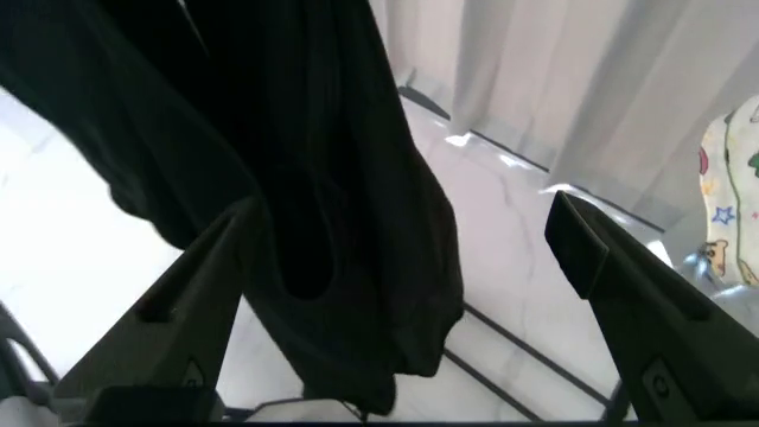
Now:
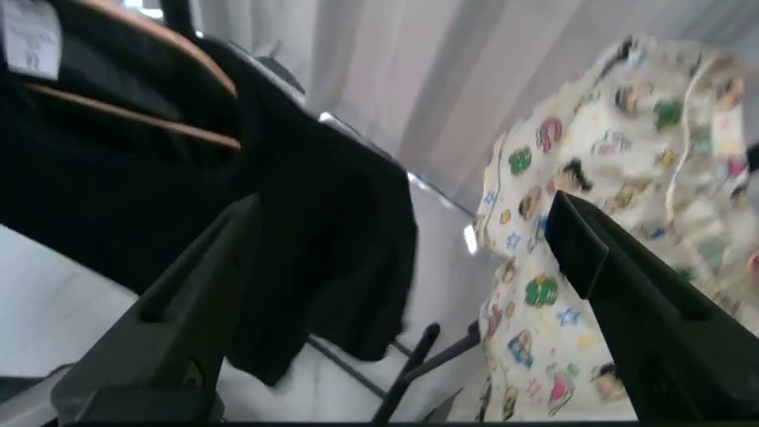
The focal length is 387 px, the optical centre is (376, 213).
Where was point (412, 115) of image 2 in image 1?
[574, 121]
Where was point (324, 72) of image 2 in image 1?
[467, 90]
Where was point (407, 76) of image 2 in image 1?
[567, 78]
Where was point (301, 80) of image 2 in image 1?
[442, 104]
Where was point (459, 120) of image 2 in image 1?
[639, 118]
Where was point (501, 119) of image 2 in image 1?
[704, 109]
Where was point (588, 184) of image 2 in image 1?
out of view
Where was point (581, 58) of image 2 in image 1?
out of view
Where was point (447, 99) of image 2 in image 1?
[623, 96]
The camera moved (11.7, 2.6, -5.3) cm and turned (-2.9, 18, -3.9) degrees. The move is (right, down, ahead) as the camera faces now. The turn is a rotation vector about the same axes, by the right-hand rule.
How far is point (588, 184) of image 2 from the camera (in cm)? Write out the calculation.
Same point in image 1: out of view, so can't triangulate
Depth ≈ 45.7 cm
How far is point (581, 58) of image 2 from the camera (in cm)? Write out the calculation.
Same point in image 1: out of view, so can't triangulate
Depth ≈ 93.4 cm
